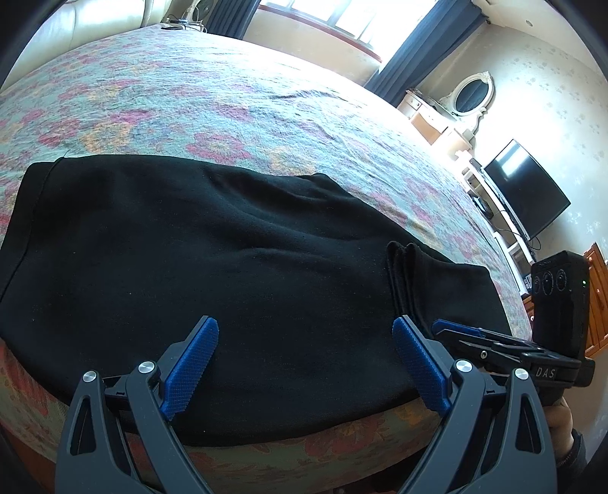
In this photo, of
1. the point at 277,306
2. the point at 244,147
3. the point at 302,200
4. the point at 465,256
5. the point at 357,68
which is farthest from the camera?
the point at 357,68

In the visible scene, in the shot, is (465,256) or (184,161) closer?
(184,161)

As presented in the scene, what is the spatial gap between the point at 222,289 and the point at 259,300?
25 millimetres

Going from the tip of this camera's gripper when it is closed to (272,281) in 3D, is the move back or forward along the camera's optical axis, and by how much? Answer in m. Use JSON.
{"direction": "forward", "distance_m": 0.026}

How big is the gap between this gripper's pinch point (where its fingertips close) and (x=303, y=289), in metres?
0.037

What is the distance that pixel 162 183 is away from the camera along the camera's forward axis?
0.148 metres

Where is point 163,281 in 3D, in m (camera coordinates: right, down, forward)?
(-0.085, 0.017, 0.121)

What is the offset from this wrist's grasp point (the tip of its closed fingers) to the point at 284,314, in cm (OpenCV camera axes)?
(-1.3, 0.5, 1.9)

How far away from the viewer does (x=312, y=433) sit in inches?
4.74

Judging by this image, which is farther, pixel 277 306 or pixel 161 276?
pixel 277 306

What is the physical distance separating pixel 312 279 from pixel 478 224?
79.2 cm

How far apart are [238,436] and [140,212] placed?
0.507 ft

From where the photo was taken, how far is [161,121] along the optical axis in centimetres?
22.4

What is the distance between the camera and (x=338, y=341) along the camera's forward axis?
160 millimetres

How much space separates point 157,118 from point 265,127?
16.5 cm

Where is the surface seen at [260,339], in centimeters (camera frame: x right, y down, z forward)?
(-2.7, 5.3, 13.4)

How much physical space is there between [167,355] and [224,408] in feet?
0.174

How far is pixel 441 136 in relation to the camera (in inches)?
74.01

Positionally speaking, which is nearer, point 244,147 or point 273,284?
point 273,284

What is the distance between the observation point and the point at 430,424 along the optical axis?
161 mm

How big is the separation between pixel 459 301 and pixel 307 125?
15.44 inches

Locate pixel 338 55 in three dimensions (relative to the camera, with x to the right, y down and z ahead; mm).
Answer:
(427, -2534, 2148)

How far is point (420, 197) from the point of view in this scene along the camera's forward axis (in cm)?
45.6

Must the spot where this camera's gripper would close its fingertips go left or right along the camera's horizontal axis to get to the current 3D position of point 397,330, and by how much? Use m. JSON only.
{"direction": "right", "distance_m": 0.046}

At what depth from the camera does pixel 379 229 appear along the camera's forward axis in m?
0.259

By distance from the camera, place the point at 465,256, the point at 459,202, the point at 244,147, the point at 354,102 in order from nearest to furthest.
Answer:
the point at 244,147 < the point at 465,256 < the point at 459,202 < the point at 354,102

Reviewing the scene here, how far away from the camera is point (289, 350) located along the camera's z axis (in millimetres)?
139
